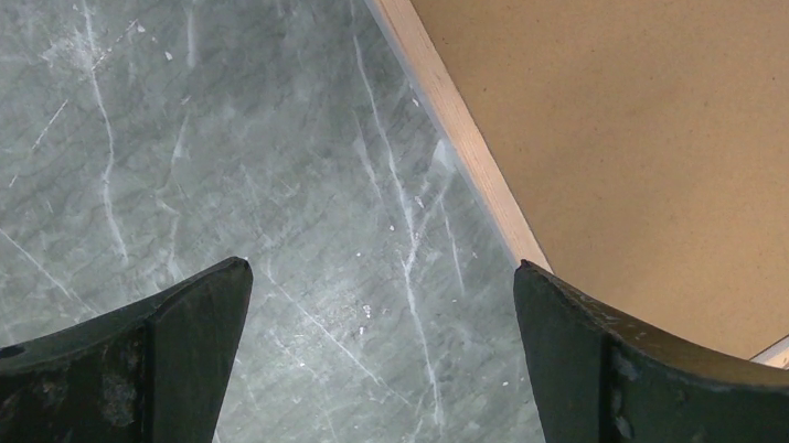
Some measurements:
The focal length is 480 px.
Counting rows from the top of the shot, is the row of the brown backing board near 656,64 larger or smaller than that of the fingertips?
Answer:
smaller
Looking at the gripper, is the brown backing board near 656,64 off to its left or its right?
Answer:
right
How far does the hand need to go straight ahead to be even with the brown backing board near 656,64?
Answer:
about 135 millimeters
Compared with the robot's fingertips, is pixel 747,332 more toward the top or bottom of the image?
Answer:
bottom
